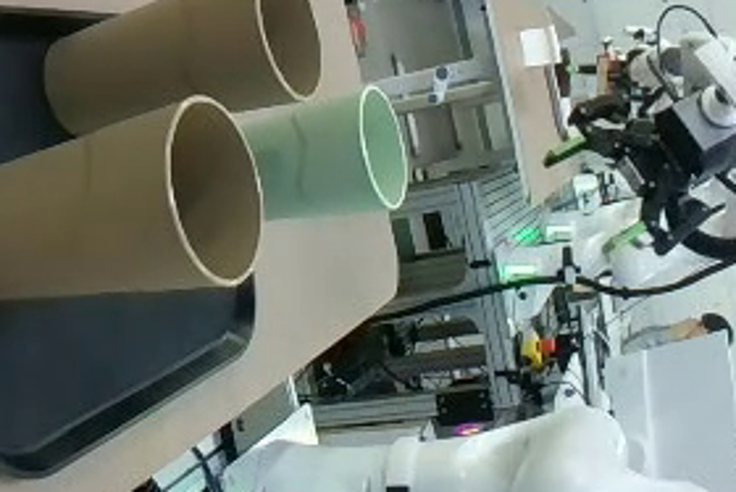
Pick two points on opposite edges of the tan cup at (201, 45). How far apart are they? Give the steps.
Real size: about 16.4 cm
Endpoints: (46, 77), (314, 23)
Apparent size = sqrt((314 - 46)^2 + (77 - 23)^2) = 273 px
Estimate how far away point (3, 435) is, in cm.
48.1
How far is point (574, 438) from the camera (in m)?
0.896
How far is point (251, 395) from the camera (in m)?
0.737
